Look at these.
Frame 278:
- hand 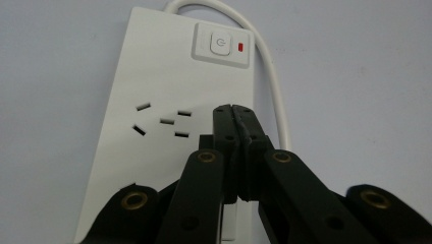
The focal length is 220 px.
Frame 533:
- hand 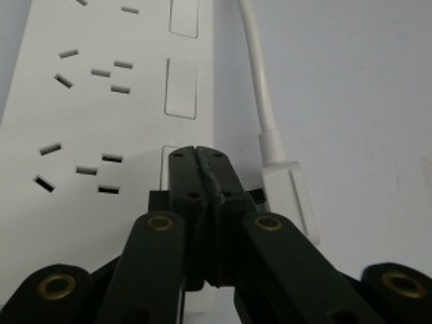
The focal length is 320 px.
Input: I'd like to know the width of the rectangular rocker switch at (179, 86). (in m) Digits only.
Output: 0.014
